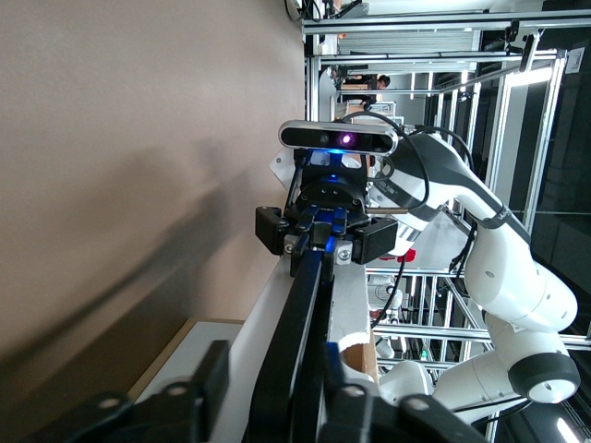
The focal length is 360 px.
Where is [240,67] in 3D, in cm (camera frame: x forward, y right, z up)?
(57.8, -9.4, 25.6)

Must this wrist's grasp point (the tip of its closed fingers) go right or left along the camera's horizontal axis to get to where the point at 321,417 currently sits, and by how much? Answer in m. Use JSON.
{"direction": "right", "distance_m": 0.020}

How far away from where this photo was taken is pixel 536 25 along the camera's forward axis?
1.125 meters

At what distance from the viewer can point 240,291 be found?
62.1 centimetres

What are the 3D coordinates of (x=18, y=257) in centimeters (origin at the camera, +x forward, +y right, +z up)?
(20.0, -15.8, -1.8)

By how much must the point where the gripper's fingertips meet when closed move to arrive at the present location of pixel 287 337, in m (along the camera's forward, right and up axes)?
(0.002, 0.005, 0.010)

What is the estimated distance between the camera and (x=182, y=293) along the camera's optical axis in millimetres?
398

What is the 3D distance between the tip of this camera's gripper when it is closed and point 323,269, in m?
0.109

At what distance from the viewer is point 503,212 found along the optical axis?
0.521 meters

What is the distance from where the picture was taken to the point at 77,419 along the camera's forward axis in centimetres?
9.9

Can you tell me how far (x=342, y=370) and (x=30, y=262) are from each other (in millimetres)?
192

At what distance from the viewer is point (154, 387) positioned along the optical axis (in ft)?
1.026

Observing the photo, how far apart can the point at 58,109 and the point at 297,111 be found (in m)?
1.056

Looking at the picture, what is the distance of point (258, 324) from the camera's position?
0.684 feet

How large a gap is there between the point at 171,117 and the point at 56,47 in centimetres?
14.5

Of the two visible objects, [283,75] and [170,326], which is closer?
[170,326]

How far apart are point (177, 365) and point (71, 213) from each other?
0.179 meters

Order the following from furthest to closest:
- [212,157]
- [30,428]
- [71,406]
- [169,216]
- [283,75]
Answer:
[283,75] → [212,157] → [169,216] → [71,406] → [30,428]

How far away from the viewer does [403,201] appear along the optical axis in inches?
18.99

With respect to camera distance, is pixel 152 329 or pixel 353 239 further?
pixel 152 329

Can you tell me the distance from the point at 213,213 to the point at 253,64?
12.84 inches

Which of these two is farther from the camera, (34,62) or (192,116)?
(192,116)

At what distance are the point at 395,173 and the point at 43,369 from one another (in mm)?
420

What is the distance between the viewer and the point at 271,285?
0.825 ft

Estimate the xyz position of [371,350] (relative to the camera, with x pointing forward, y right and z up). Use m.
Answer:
(0.357, 0.073, -0.125)

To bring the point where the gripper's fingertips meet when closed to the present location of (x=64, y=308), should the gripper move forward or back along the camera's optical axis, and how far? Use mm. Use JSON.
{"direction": "forward", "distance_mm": 68}

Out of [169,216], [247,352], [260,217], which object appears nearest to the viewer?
[247,352]
